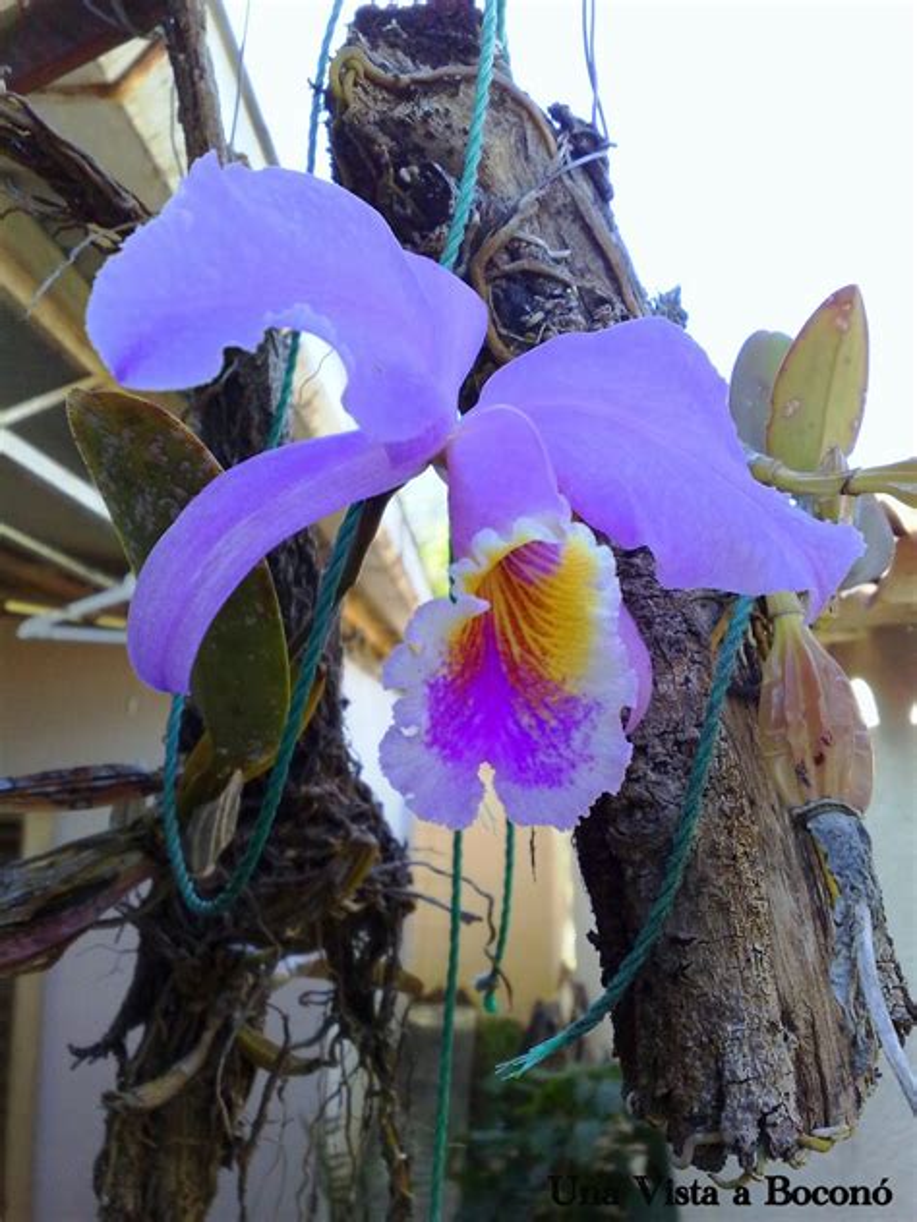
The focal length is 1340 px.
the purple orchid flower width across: 16.4 centimetres
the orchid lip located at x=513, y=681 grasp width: 4.8 centimetres
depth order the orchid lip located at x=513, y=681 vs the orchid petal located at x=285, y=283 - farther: the orchid lip
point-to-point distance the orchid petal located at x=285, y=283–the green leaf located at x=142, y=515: 10.2 centimetres
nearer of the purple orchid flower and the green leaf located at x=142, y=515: the purple orchid flower
